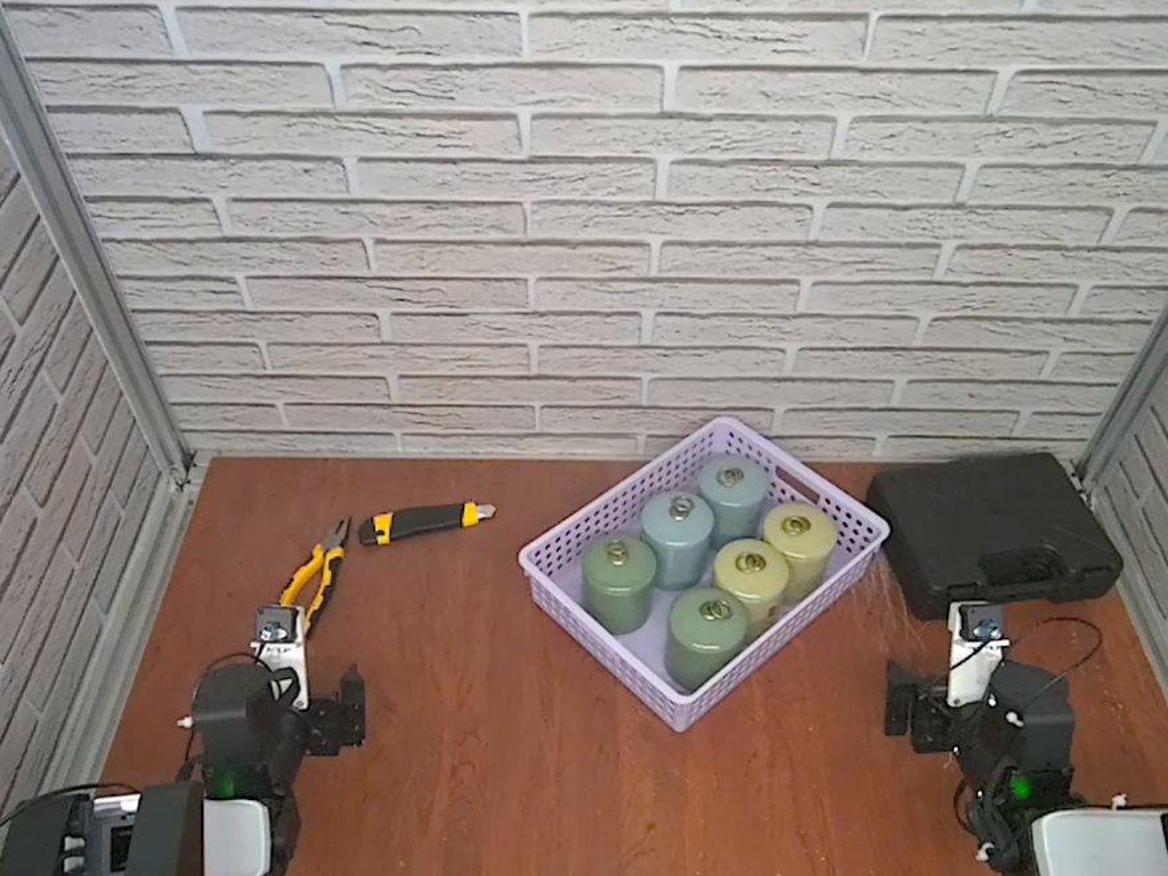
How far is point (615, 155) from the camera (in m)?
0.95
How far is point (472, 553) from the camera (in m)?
1.15
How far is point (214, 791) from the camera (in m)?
0.74
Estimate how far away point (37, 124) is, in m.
0.91
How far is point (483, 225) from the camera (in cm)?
101.5
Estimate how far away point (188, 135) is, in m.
0.94
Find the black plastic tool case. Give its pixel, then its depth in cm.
(982, 530), 109.7 cm
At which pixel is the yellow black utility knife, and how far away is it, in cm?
(414, 518), 115.4 cm
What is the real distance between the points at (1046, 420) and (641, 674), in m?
0.66
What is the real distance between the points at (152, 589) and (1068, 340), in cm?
111.2
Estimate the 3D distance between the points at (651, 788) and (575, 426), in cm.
49.0
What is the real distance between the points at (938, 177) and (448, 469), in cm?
64.7
